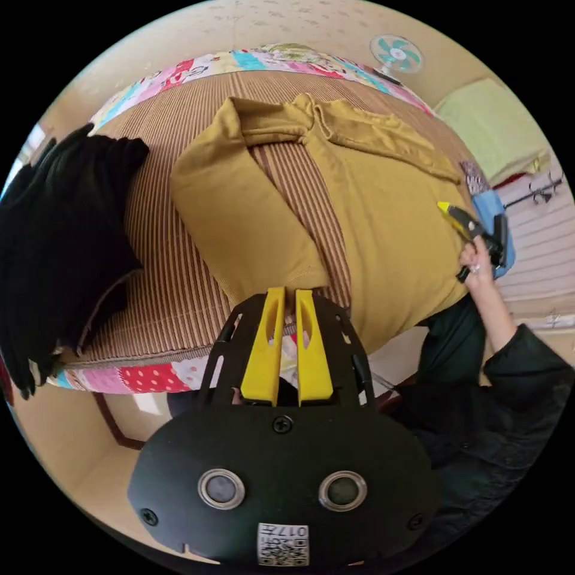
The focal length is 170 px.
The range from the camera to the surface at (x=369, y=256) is 8.5 in.
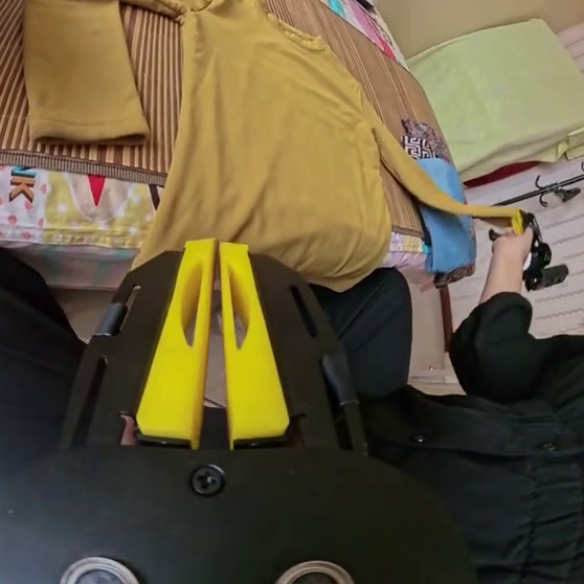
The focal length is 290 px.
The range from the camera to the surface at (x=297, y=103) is 17.8 in.
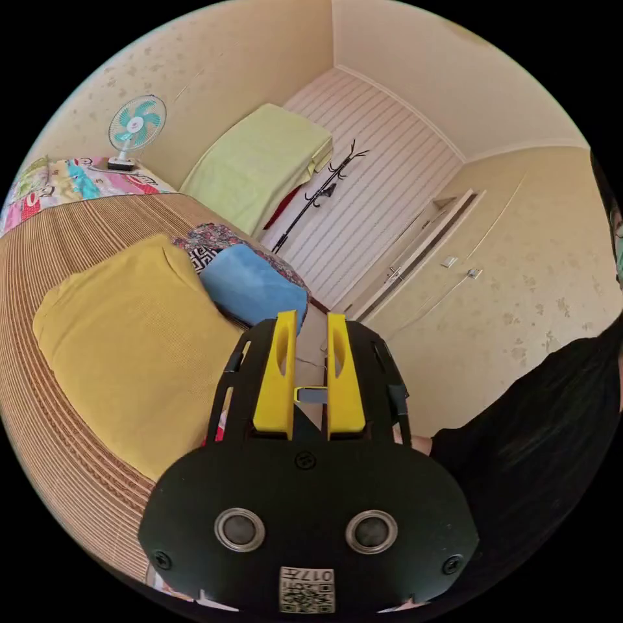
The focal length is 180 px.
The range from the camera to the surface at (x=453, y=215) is 48.0 in.
